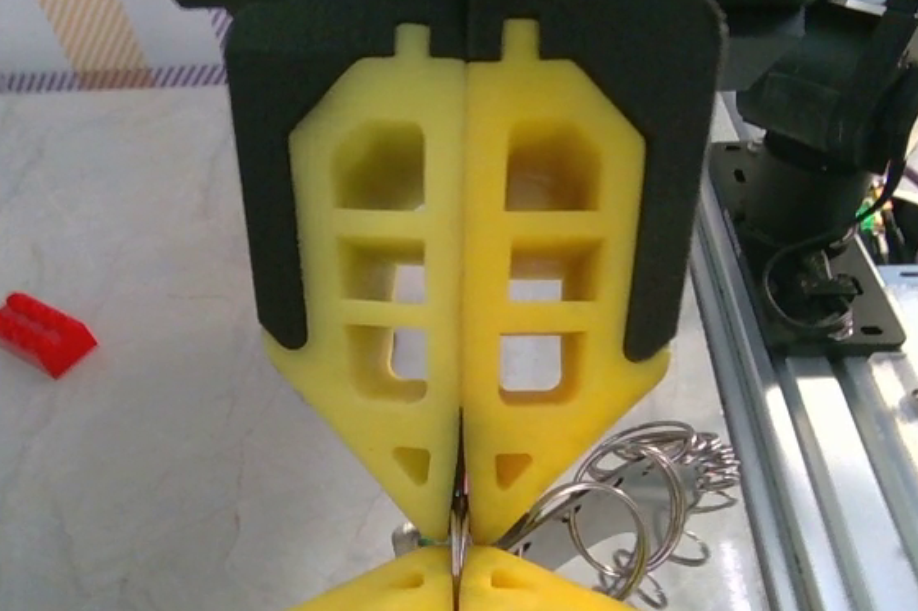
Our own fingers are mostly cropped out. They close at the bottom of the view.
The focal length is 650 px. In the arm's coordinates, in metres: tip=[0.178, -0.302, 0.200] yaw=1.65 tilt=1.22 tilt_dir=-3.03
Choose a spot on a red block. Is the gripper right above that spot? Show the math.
Red block: at (46, 338)
Going straight down, the gripper lands: below the picture
Error right in the picture: about -0.249 m
Error up in the picture: about 0.221 m
Picture right, in the arm's axes = (cos(yaw), sin(yaw)) = (cos(1.65), sin(1.65)) = (-0.079, 0.997)
Picture up, in the arm's axes = (-sin(yaw), cos(yaw)) = (-0.997, -0.079)
Move = error right * picture right + error up * picture up = -0.249 * (-0.079, 0.997) + 0.221 * (-0.997, -0.079) = (-0.201, -0.266) m
New position = tip + move = (0.178, -0.302) + (-0.201, -0.266) = (-0.023, -0.568) m
Length of the move = sqrt((-0.201)^2 + (-0.266)^2) = 0.333 m
Lined up (within 0.02 m)? 0.333 >= 0.02, so no
